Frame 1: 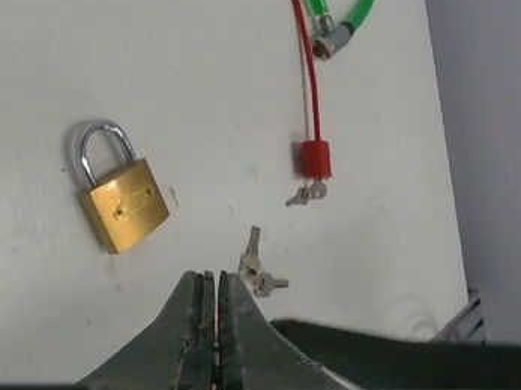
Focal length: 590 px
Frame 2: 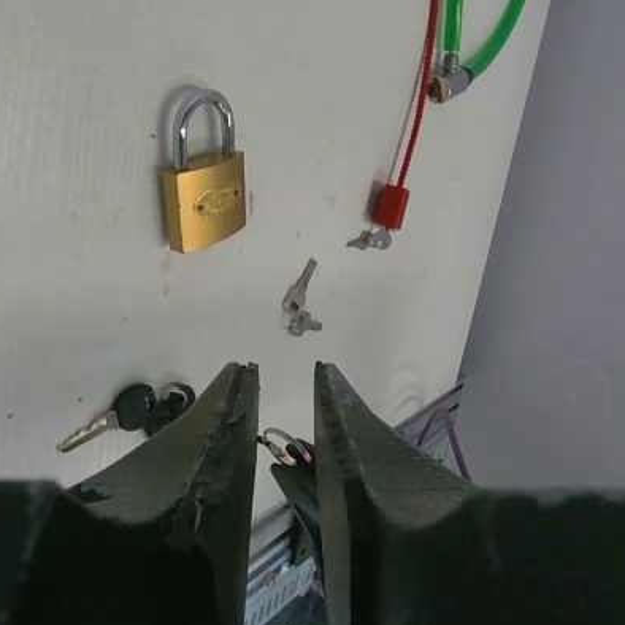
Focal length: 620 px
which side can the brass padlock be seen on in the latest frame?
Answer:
left
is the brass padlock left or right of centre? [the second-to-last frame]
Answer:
left
